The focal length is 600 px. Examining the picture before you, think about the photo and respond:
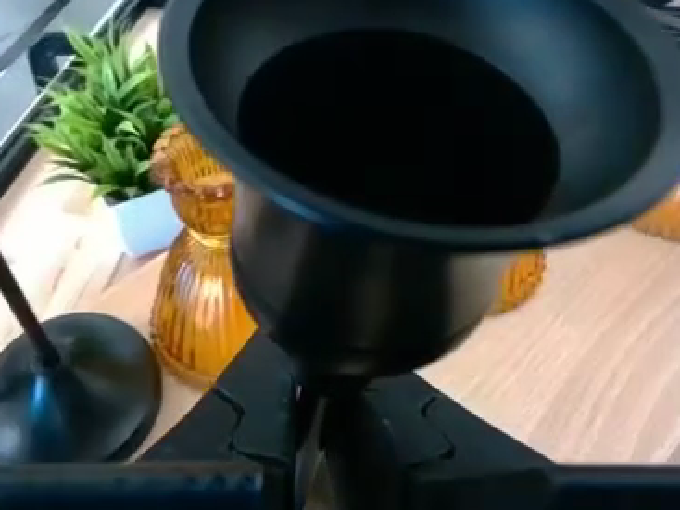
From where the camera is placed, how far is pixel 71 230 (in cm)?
47.5

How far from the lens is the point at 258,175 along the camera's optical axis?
56 mm

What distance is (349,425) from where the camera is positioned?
8.1 cm

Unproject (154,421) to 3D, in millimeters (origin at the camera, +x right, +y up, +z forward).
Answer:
(-72, -65, 226)

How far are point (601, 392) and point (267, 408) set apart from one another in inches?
8.62

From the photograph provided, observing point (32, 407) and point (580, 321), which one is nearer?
point (32, 407)

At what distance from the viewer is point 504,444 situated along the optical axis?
67 mm

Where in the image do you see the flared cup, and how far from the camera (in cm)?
(432, 102), 9.0 cm

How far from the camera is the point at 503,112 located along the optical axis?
8.6cm

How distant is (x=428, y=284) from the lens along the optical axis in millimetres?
64

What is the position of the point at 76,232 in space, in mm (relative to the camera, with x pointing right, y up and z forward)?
(-220, 18, 474)

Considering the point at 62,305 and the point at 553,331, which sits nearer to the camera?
the point at 553,331

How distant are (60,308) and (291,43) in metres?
0.407

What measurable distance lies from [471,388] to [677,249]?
133 millimetres

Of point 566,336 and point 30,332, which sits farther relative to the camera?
point 566,336

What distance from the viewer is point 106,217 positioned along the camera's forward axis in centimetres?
48.7

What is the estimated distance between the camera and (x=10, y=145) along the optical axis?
1.698 ft

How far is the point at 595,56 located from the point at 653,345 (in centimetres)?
22.8
